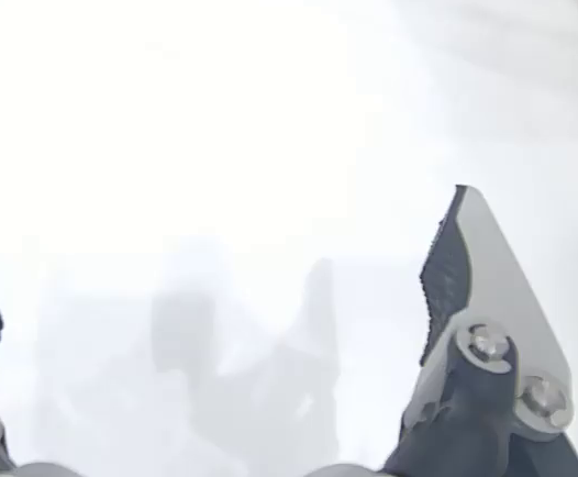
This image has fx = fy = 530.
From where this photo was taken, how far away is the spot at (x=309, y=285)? 24.0 centimeters or so.
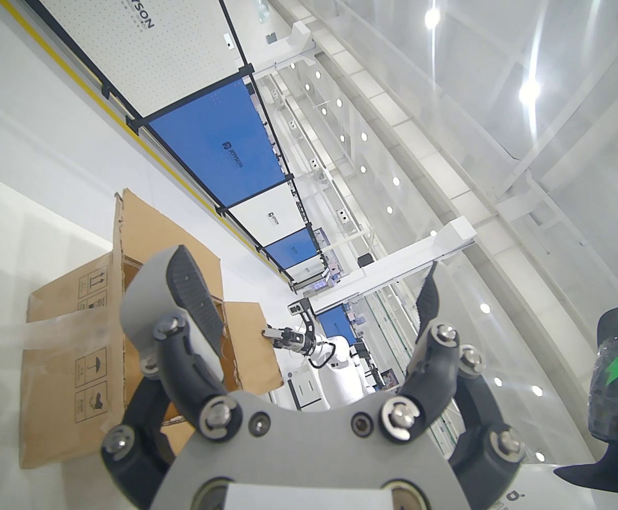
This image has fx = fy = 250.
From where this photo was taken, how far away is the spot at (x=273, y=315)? 375.2 centimeters or so.
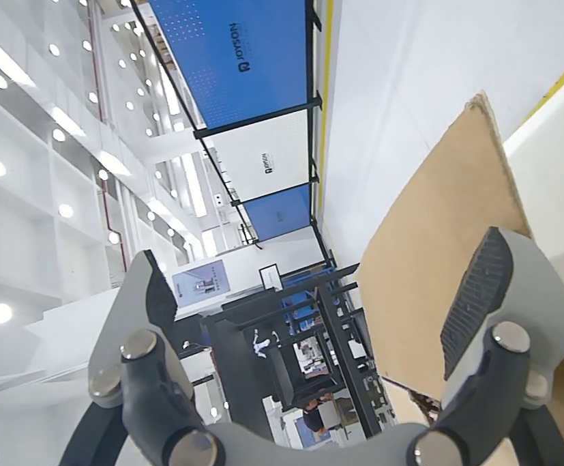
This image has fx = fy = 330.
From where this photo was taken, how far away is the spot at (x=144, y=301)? 10.0 centimeters or so.
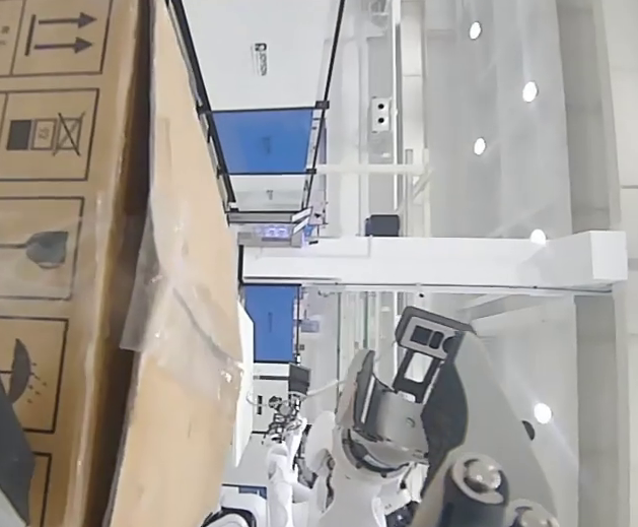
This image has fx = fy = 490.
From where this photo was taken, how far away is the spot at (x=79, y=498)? 12.6 centimeters or so.
